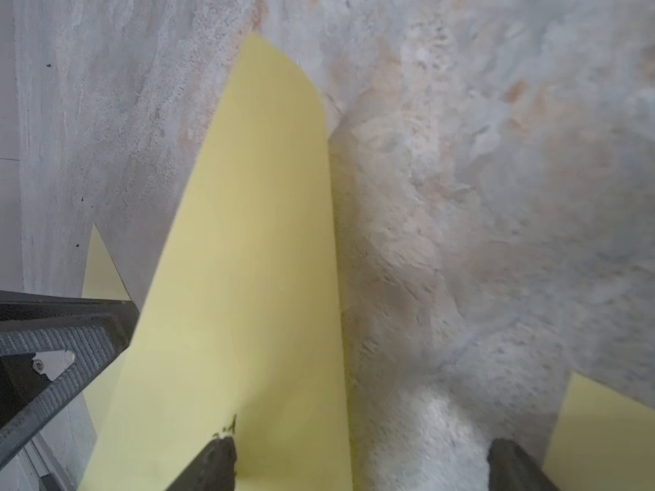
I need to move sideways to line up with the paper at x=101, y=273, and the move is 21.0 cm to the left.
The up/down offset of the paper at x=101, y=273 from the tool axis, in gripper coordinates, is 7.3 cm down.
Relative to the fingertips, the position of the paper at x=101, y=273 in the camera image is higher.
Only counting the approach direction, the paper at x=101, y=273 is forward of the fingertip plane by 20.0 cm.
